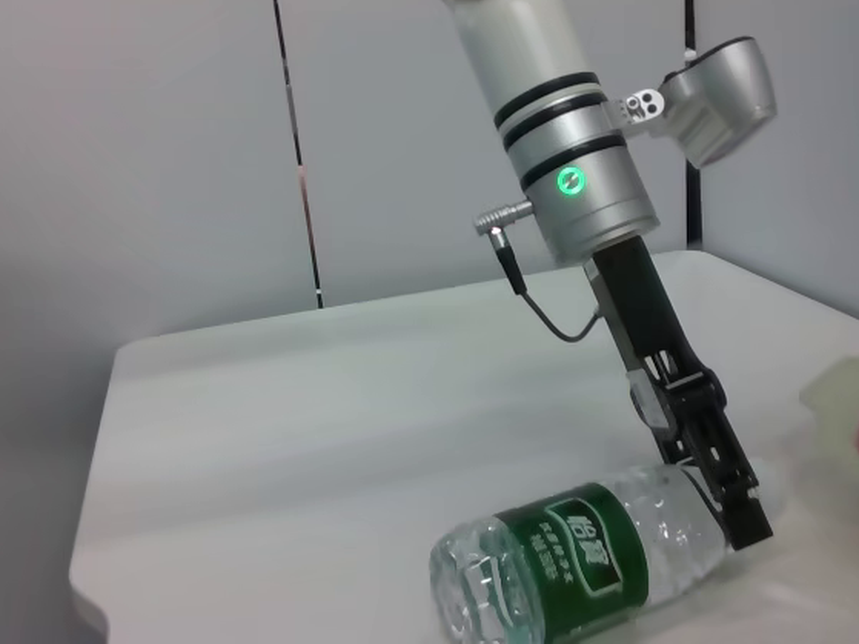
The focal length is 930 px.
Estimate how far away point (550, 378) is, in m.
0.707
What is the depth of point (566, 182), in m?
0.454
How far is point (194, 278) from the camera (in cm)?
91.0
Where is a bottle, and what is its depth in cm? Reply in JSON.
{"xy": [558, 567], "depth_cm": 38.8}
